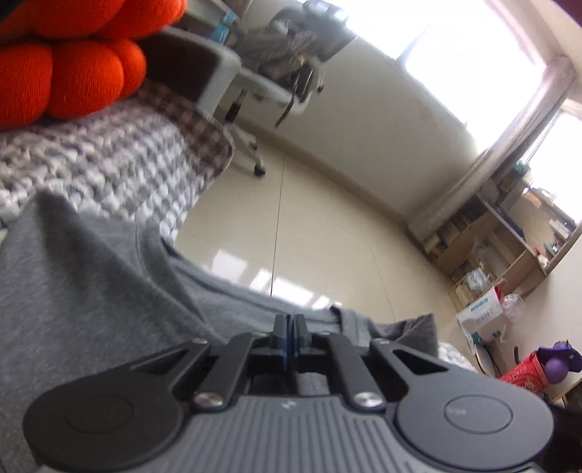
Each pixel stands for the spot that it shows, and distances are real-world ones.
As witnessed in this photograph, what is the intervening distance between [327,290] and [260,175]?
72.2 centimetres

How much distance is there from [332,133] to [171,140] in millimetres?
1753

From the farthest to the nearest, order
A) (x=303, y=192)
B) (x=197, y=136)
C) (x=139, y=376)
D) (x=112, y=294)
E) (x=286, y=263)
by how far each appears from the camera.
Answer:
(x=303, y=192)
(x=286, y=263)
(x=197, y=136)
(x=112, y=294)
(x=139, y=376)

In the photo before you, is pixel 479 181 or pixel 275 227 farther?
pixel 479 181

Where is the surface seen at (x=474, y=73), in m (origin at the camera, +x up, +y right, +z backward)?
(1.507, 1.540, -1.447)

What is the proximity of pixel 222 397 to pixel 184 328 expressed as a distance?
0.077 meters

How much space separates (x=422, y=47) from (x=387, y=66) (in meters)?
0.368

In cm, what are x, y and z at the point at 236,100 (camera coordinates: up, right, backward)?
(80.1, -26.4, -122.1)

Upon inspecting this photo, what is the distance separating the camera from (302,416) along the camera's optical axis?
55 millimetres

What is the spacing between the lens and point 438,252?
81.02 inches

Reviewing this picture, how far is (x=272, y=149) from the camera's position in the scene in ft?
6.072

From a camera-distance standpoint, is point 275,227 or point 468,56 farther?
point 468,56

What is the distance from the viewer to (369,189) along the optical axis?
6.948 ft

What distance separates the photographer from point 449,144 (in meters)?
1.828

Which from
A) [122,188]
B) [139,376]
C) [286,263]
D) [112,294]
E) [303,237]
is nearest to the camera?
[139,376]

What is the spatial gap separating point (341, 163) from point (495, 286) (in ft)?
4.823

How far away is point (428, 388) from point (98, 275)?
14.5cm

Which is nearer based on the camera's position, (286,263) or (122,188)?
(122,188)

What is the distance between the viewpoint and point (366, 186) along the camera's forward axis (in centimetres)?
210.4

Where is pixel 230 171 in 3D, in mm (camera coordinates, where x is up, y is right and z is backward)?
(409, -279, -1251)

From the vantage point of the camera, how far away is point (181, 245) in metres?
0.770

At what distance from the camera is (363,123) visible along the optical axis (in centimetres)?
181.1

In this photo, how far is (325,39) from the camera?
3.561 ft
